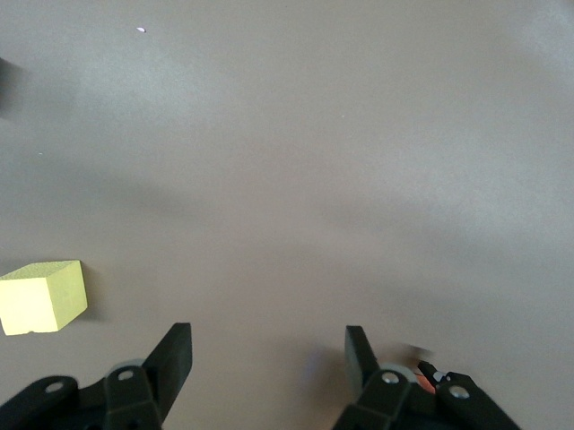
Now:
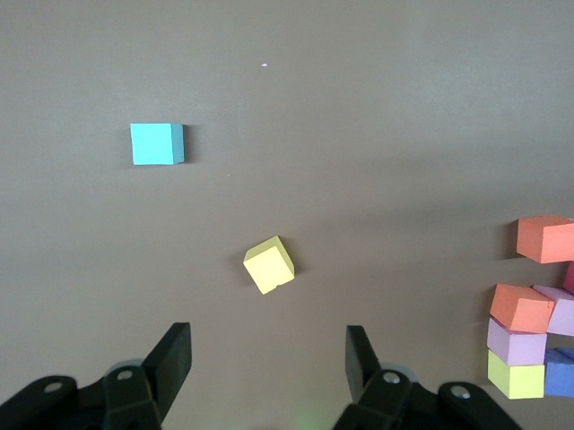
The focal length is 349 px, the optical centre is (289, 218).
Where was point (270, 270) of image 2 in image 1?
[27, 306]
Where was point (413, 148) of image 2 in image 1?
[297, 225]
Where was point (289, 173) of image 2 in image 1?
[124, 187]
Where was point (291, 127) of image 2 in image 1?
[147, 128]
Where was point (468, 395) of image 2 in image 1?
on the gripper
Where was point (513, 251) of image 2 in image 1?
hidden
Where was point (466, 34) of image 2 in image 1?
[418, 113]
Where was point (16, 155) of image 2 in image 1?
out of view
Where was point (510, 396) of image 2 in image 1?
out of view
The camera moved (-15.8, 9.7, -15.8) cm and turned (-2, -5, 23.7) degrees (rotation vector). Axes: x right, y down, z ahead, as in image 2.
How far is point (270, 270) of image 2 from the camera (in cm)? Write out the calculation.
Match in image 1: (27, 306)
Lens distortion: small
Corrected for the turn = (27, 306) rotated by (2, 5, -23.7) degrees = (124, 375)
Disparity in x = 124 - 270 = -146 px
Pixels from centre = 124 - 289 = -165 px
Depth = (focal length * move right - pixels from centre * move ahead) / disparity = (349 * (-15.8) - (-165) * (-15.8)) / (-146) = (-5514.2 - 2607) / (-146) = -8121.2 / (-146) = 55.6 cm
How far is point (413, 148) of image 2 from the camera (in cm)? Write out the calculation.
Match in image 1: (297, 225)
Lens distortion: small
Corrected for the turn = (297, 225) rotated by (2, 5, -23.7) degrees = (326, 203)
Disparity in x = 326 - 413 = -87 px
Pixels from centre = 326 - 289 = 37 px
Depth = (focal length * move right - pixels from centre * move ahead) / disparity = (349 * (-15.8) - 37 * (-15.8)) / (-87) = (-5514.2 - (-584.6)) / (-87) = -4929.6 / (-87) = 56.7 cm
